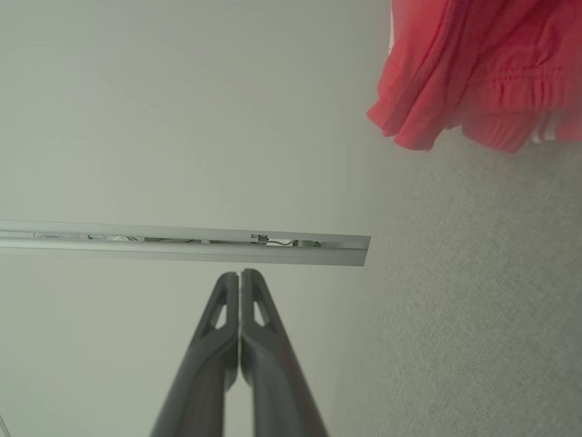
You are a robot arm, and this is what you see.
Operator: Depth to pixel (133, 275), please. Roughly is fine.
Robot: 0.73 meters from the camera.
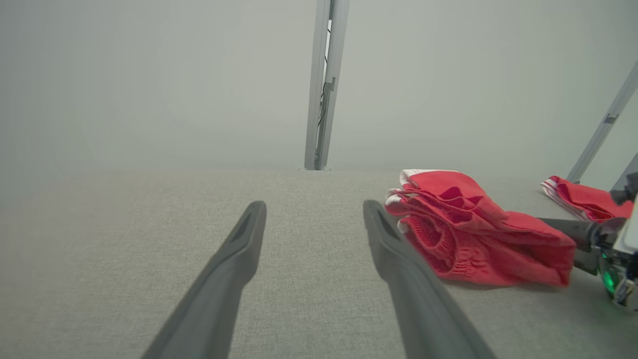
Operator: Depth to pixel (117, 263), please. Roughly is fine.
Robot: 0.22 meters from the camera.
